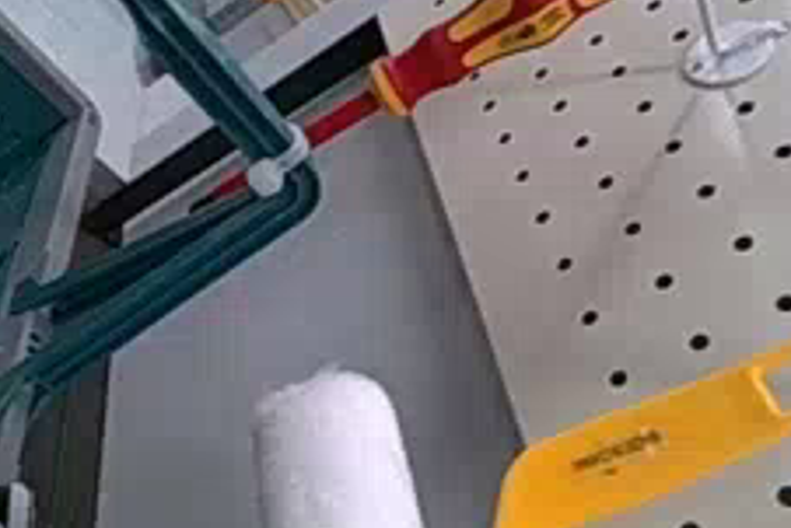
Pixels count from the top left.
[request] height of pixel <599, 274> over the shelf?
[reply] 28 mm
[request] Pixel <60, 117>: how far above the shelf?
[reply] 162 mm
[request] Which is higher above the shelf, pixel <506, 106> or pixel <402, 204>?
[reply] pixel <506, 106>
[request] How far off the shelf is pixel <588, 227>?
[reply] 28 mm
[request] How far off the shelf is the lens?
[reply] 272 mm
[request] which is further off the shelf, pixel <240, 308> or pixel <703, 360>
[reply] pixel <703, 360>
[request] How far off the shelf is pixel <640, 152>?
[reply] 28 mm
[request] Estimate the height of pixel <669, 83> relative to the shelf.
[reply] 28 mm
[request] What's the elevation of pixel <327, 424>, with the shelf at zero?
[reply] 128 mm
